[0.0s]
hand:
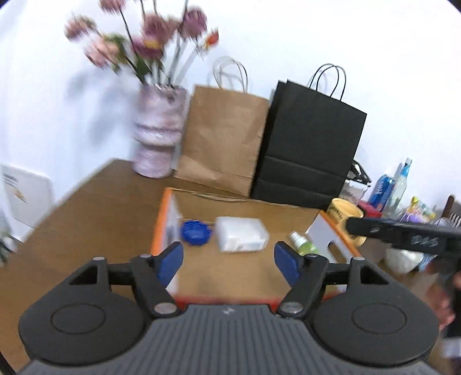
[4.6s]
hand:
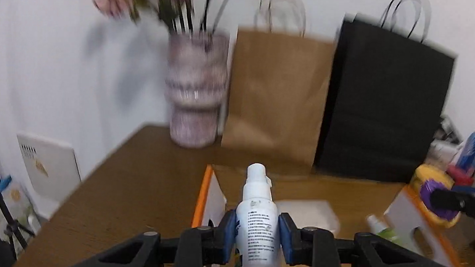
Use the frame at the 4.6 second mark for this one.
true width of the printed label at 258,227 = 1.6 cm
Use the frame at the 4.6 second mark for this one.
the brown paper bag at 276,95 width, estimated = 20.6 cm
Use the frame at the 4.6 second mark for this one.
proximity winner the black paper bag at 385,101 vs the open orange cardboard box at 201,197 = The open orange cardboard box
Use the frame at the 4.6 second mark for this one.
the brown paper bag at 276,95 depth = 49.7 cm
